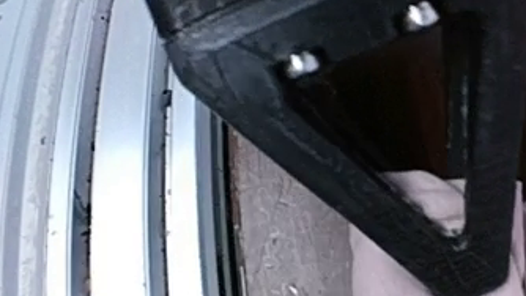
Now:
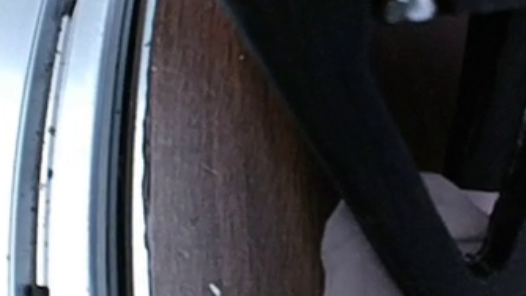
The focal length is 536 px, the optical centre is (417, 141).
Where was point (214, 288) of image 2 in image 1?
[293, 289]
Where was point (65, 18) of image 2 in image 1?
[168, 108]
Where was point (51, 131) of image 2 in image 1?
[169, 192]
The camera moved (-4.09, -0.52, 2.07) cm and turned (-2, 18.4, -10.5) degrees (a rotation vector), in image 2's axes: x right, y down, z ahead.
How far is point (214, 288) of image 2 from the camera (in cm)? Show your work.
In image 1: (293, 289)
Lens distortion: too large to triangulate
Depth ≈ 10.2 cm
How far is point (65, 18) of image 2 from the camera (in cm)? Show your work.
In image 1: (168, 108)
Lens distortion: too large to triangulate
Depth ≈ 10.9 cm
